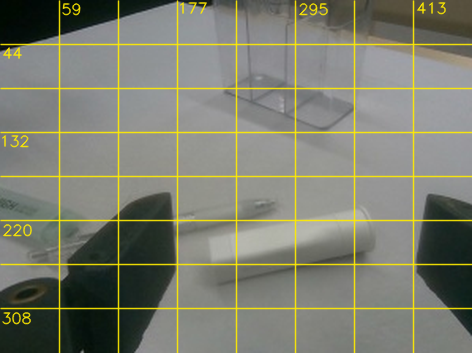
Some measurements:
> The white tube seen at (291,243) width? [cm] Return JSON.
{"value_cm": 2.4}
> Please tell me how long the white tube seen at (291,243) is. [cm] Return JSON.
{"value_cm": 9.0}
